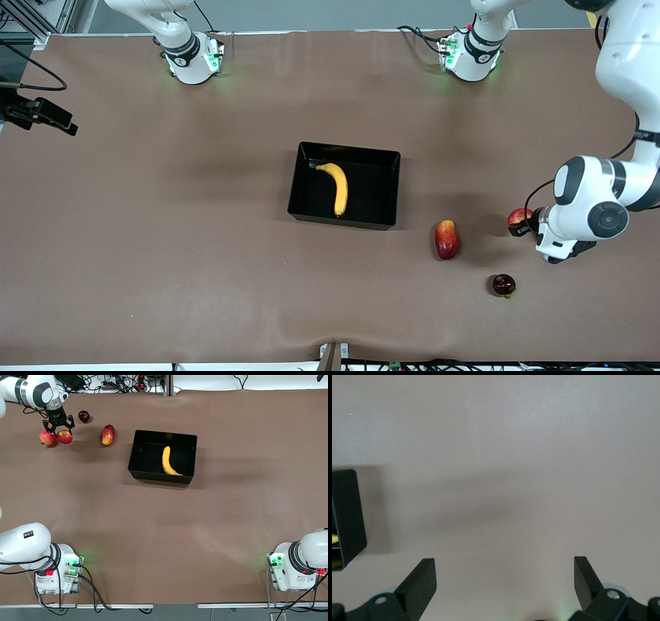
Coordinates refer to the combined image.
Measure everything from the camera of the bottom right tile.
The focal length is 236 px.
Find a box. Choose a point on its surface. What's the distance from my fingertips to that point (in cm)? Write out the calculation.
Where the fingertips would meet: pixel (505, 561), depth: about 16.4 cm
Box: pixel (346, 511), depth: about 56.7 cm
Ahead = object depth - fingertip depth = 56.7 - 16.4 = 40.3 cm
Right of the fingertips: about -41.4 cm
Down from the fingertips: about 2.7 cm
Total distance = sqrt(ahead^2 + right^2 + down^2) = sqrt(40.3^2 + (-41.4)^2 + 2.7^2) = 57.8 cm
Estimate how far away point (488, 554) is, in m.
0.663
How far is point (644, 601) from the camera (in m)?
0.688
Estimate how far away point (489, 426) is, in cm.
60.3
